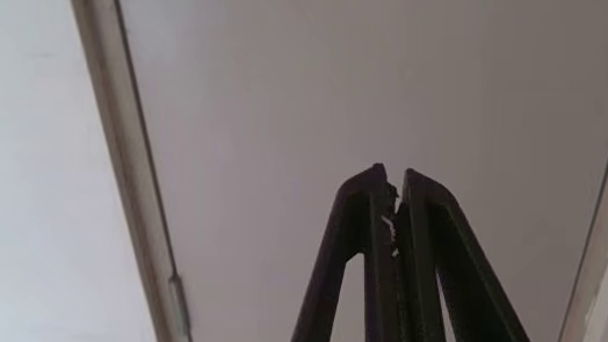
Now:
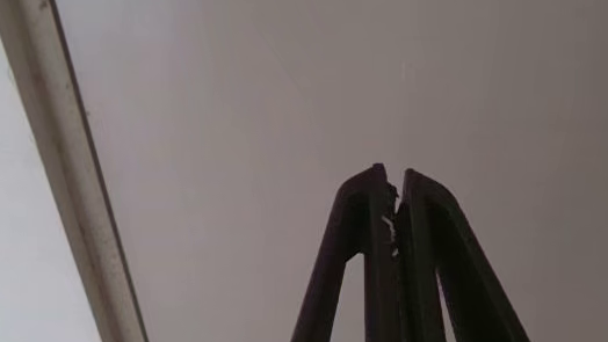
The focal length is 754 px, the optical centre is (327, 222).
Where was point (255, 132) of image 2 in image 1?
[269, 50]
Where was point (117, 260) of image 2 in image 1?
[148, 170]
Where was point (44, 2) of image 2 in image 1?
out of view
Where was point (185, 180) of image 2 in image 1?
[208, 94]
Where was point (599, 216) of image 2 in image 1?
[565, 129]
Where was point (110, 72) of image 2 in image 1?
out of view
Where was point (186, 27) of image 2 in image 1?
out of view
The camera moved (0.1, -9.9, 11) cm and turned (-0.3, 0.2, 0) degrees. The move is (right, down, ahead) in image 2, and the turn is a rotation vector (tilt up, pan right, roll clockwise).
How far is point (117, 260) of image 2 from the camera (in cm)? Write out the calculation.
Same point in image 1: (148, 170)
Lens distortion: small
With the camera's turn undone = (148, 170) rotated by (0.3, -0.2, 0) degrees = (145, 166)
Parallax in y = 166 − 260 = -94 px
Pixels from centre = 166 − 222 = -56 px
Depth = (focal length × move down − pixels from centre × move ahead) ÷ parallax = (754 × (-9.9) − (-56) × 11) ÷ (-94) = (-7464.6 − (-616)) ÷ (-94) = -6848.6 ÷ (-94) = 72.9 cm
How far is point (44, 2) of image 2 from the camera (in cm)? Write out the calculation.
Same point in image 1: out of view, so can't triangulate
Depth by eye ≈ 55.3 cm
